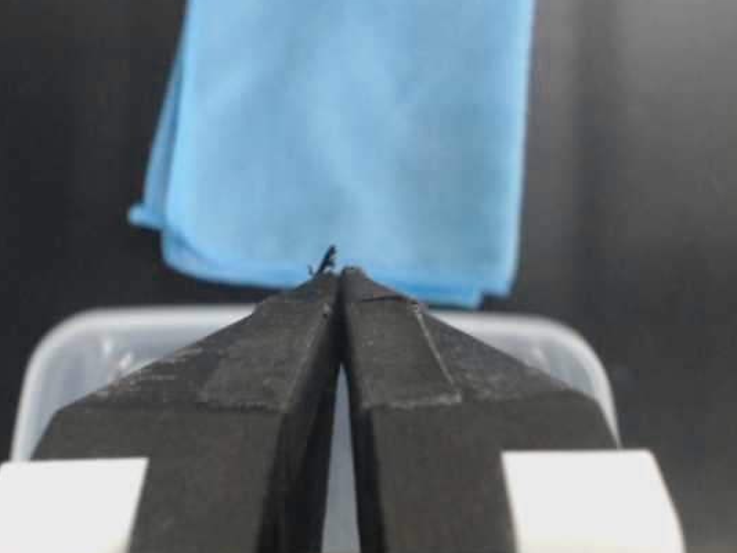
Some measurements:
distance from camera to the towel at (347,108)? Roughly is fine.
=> 0.36m
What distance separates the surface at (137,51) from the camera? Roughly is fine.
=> 0.36m
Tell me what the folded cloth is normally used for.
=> It is normally used for wiping or drying things.
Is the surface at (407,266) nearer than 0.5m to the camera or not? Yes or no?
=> yes
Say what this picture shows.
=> A dark gripper with two fingers is held over a translucent plastic container, with a folded blue cloth lying beyond it on a dark surface.
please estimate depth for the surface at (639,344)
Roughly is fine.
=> 0.37m
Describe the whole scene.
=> Two black gripper fingers with white patches reach in from the bottom of the view, their tips nearly touching. Beneath them is a translucent plastic container with rounded corners. A folded light blue cloth lies just beyond it on a dark surface.
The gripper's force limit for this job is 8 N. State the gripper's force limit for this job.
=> 8 N
